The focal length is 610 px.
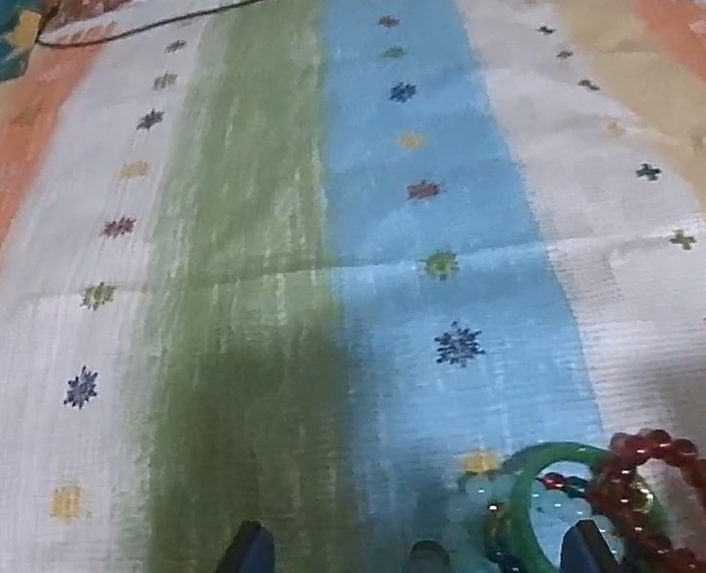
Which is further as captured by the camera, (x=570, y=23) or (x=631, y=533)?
(x=570, y=23)

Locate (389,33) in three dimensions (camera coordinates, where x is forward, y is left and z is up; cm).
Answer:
(48.8, -2.6, 21.9)

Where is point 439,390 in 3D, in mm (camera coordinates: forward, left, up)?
(265, -39, -46)

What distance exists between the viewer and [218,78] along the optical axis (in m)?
0.460

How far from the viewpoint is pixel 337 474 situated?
0.242 m

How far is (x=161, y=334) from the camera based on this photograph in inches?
11.68

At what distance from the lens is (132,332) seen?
0.299m

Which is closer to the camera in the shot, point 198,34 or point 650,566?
point 650,566

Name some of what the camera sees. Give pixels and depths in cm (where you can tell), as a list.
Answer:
- green bangle (517, 505)
- little grey ring (428, 561)
- striped cloth (308, 182): 36.6 cm

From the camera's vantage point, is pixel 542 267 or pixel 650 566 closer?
pixel 650 566

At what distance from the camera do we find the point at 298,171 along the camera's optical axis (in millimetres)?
373

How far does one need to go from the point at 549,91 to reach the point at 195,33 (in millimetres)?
321

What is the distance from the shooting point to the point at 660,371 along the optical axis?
25.9 cm

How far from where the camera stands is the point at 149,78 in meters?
0.474

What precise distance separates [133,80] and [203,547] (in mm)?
401

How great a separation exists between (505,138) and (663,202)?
110 mm

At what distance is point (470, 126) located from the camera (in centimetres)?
39.2

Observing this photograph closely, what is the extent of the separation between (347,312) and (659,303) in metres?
0.161
